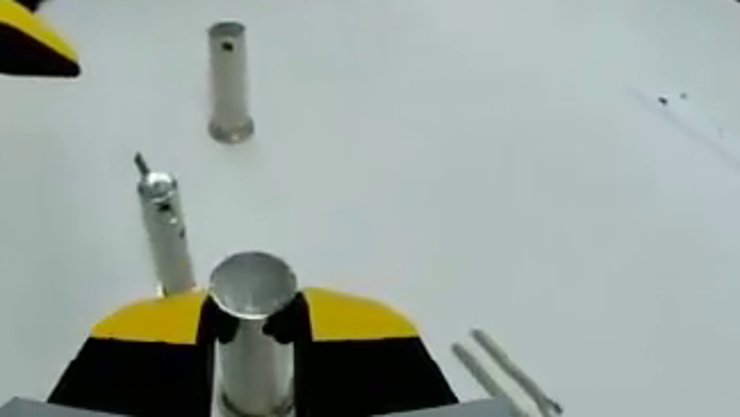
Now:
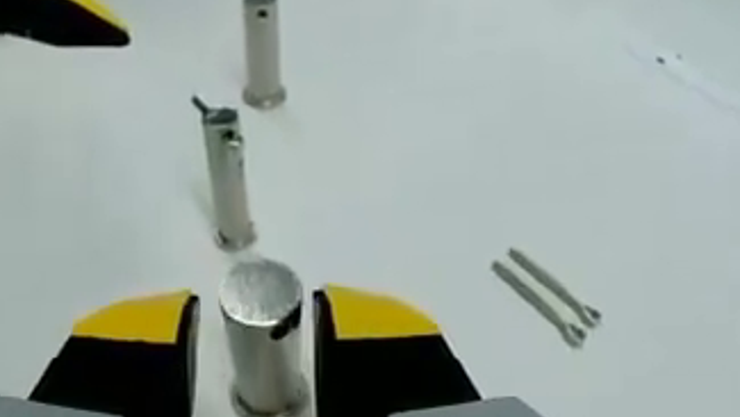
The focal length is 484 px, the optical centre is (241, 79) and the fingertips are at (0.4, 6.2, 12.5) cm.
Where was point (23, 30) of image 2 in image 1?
out of view
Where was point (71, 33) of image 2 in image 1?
[21, 61]
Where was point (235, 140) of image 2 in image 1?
[172, 214]
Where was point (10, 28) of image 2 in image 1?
out of view
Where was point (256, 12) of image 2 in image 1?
[221, 44]
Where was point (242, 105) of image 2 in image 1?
[205, 142]
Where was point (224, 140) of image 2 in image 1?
[161, 212]
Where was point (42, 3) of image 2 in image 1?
out of view
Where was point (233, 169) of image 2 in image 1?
[172, 239]
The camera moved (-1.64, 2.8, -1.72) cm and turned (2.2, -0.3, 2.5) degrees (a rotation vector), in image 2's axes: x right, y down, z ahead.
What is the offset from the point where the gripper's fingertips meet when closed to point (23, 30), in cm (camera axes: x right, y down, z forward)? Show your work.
In image 1: out of view, so can't triangulate
Depth ≈ 19.3 cm
Right of the camera ≈ -9.4 cm
Down from the camera ≈ -2.1 cm
From the fingertips = (right, down, depth) − fingertips = (-9.4, -2.1, 19.3) − (0.4, 6.2, 12.5) = (-9.8, -8.3, 6.8) cm
Is that point where the fingertips would close? no
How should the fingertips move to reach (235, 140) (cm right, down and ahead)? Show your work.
In image 1: (172, 214)
Lens distortion: small
With the camera's turn undone = (172, 214) rotated by (-2.2, 0.3, -2.5) degrees = (180, 237)
Disparity in y = 237 − 140 = 97 px
Pixels from centre = 237 − 79 = 158 px
Depth = (focal length × move down − pixels from centre × move ahead) / disparity = (484 × 2.8 − 158 × (-1.72)) / 97 = (1355.2 − (-271.76)) / 97 = 1626.96 / 97 = 16.8 cm
Right of the camera = (x − centre x) × depth / focal length = (235 − 241) × 16.8 / 484 = -0.2 cm
Down from the camera = (y − centre y) × depth / focal length = (140 − 79) × 16.8 / 484 = 2.1 cm
From the fingertips = (right, down, depth) − fingertips = (-0.2, 2.1, 16.8) − (0.4, 6.2, 12.5) = (-0.6, -4.1, 4.3) cm
Is that point where the fingertips would close? no
